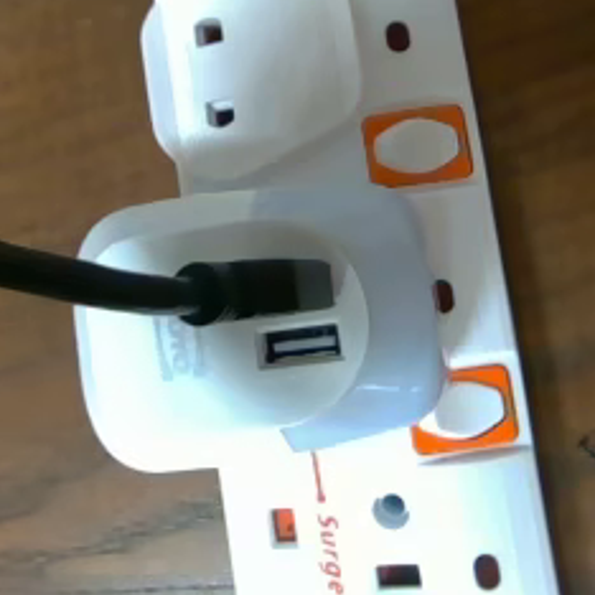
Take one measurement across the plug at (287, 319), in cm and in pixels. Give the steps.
Real size ≈ 6.3 cm
Endpoints: (80, 347), (430, 301)
Size in the image = √((430 - 80)² + (347 - 301)²) = 353 px
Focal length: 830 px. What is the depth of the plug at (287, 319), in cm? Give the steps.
Distance from the camera = focal length · real size / size in the image = 830 · 6.3 / 353 = 14.8 cm
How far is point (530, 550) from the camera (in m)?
0.160
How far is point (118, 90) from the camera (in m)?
0.216
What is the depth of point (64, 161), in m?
0.219
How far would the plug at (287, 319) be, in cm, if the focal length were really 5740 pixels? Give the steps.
Distance from the camera = focal length · real size / size in the image = 5740 · 6.3 / 353 = 102.4 cm
